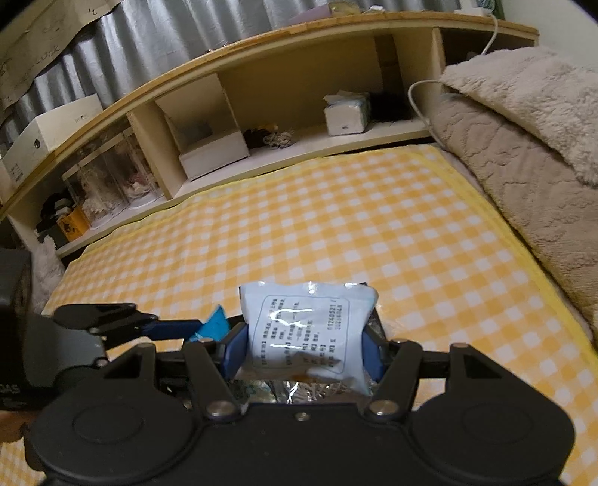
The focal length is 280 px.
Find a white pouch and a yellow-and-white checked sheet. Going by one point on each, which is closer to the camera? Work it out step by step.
White pouch: pixel (307, 333), depth ≈ 12.4 cm
Yellow-and-white checked sheet: pixel (336, 224), depth ≈ 42.6 cm
Depths: 12.4 < 42.6
Closer to the camera: white pouch
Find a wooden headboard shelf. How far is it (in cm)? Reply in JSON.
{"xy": [262, 49], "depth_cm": 42.5}
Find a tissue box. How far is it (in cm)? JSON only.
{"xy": [346, 112], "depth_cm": 58.5}
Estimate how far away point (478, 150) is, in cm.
37.7
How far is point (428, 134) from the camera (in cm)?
55.6
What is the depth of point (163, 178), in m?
0.592
